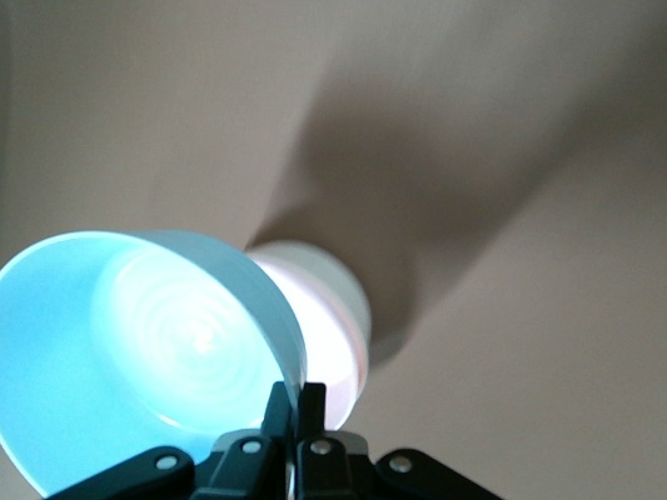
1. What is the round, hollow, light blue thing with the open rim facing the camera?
A cup
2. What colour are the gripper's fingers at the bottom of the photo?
Black
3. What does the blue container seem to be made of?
It seems to be made of plastic.
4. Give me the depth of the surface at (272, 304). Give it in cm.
I'd estimate 15.2 cm.
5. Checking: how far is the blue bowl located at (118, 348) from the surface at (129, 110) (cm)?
Around 18.5 cm.
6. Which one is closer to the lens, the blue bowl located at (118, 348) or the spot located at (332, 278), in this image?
The closer one is the blue bowl.
